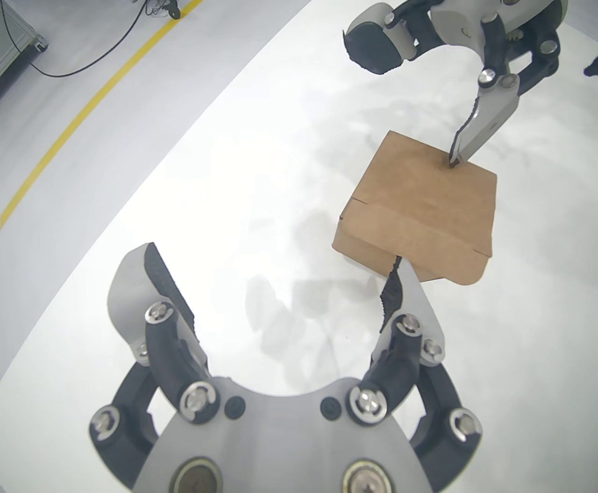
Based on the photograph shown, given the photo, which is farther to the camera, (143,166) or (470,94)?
(143,166)

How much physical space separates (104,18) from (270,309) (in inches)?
106.84

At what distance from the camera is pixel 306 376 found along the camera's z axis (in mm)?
211

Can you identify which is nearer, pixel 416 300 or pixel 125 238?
pixel 416 300

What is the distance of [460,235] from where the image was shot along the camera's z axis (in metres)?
0.141

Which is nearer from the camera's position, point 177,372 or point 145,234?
point 177,372

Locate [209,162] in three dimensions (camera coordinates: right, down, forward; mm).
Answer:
(-96, -109, 278)

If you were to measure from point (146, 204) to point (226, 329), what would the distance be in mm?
186

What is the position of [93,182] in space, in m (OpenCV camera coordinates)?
(-1.038, -0.362, 1.154)

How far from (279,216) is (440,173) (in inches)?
5.99

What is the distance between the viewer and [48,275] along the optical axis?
108.5 centimetres

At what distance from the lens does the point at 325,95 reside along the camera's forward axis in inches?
10.95

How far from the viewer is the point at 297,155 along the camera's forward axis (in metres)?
0.265

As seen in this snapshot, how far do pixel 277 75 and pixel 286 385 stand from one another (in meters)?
0.376

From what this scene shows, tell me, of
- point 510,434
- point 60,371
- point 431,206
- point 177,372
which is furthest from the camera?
point 60,371

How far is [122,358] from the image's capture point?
23.7 cm

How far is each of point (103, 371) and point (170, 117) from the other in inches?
51.17

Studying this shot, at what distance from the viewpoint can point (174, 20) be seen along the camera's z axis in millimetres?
1348

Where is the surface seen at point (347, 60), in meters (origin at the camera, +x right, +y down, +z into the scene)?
(0.082, -0.251, 0.286)

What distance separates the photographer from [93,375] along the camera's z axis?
237 mm

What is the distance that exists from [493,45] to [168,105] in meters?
1.452

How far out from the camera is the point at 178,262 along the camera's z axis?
0.834 ft

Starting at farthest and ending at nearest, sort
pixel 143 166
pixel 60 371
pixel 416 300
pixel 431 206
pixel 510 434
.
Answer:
pixel 143 166, pixel 60 371, pixel 510 434, pixel 431 206, pixel 416 300
